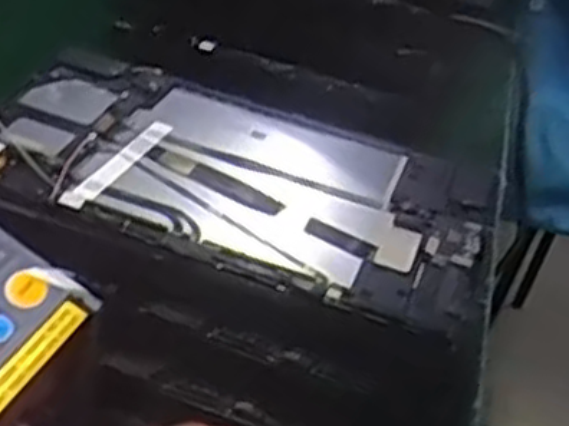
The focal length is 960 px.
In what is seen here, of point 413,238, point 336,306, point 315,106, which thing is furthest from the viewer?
point 315,106

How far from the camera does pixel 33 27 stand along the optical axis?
3.102 ft

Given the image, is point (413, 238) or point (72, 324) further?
point (413, 238)

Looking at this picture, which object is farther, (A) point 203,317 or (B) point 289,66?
(B) point 289,66

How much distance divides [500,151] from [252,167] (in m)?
0.378

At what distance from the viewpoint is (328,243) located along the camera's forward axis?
0.422 m

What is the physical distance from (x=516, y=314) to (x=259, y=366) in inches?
60.89

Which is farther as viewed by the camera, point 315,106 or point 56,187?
point 315,106

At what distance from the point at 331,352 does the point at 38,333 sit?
0.125 metres

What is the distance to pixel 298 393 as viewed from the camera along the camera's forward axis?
0.397 m

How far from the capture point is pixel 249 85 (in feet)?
2.445

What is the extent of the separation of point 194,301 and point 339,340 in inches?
2.42

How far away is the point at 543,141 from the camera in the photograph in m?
1.230

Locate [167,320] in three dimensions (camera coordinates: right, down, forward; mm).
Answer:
(-49, 45, 401)

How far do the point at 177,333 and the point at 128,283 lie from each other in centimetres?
3.0

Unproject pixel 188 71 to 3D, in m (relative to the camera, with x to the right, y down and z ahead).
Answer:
(-0.075, -0.110, 0.755)

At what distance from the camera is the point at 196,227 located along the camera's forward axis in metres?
0.415

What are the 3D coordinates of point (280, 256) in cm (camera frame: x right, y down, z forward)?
(-0.2, 1.8, 40.5)

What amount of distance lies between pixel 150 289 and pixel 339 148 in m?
0.140

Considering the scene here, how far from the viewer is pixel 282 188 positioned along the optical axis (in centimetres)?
45.3

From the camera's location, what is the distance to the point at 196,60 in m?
0.750

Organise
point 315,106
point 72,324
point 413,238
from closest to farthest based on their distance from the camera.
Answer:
1. point 72,324
2. point 413,238
3. point 315,106

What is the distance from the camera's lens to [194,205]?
1.402 ft
